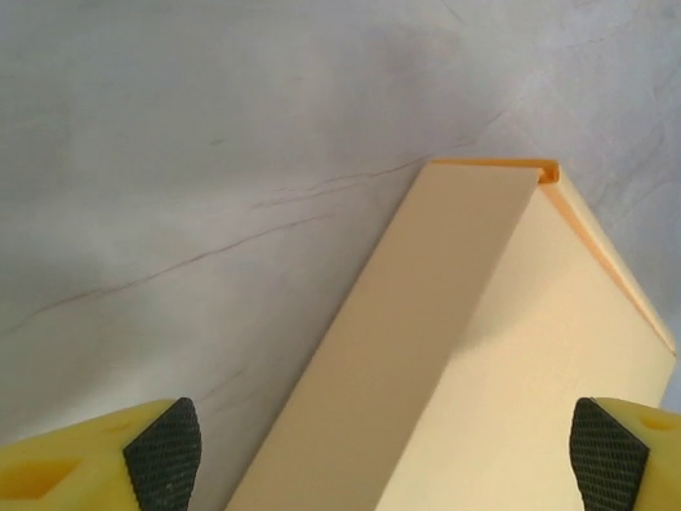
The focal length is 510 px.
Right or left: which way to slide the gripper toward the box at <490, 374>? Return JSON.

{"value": "right"}

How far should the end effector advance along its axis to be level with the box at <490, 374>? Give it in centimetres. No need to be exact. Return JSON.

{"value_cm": 2}

